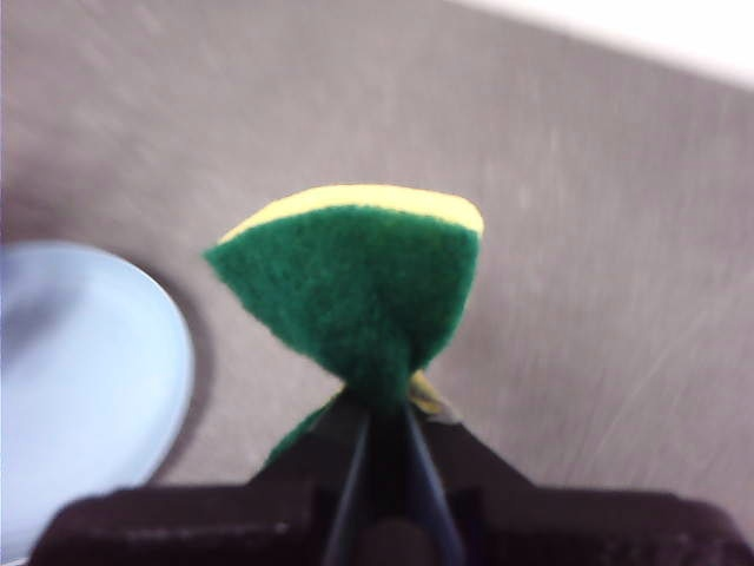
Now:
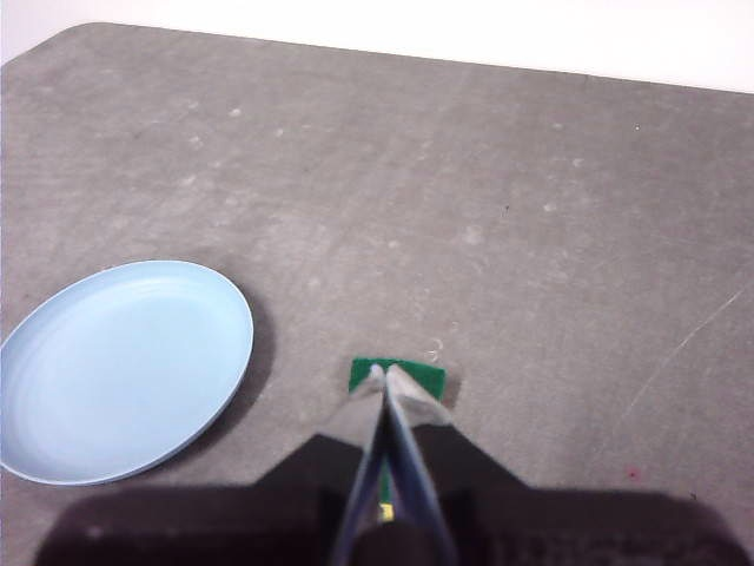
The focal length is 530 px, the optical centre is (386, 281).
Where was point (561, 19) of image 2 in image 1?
out of view
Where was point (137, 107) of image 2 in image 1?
out of view
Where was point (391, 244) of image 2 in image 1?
hidden
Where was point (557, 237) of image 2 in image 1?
[535, 237]
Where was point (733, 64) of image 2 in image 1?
[720, 44]
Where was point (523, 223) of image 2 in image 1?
[498, 216]
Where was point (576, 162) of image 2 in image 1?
[555, 143]
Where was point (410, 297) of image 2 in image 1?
hidden
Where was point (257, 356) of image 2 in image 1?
[191, 374]
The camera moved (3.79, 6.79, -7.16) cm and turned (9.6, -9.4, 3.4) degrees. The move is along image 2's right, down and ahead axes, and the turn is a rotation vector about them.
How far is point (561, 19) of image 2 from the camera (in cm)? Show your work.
Same point in image 1: out of view, so can't triangulate
Estimated depth ≈ 65.8 cm
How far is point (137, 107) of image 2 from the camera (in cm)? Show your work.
Same point in image 1: out of view, so can't triangulate
Estimated depth ≈ 70.1 cm
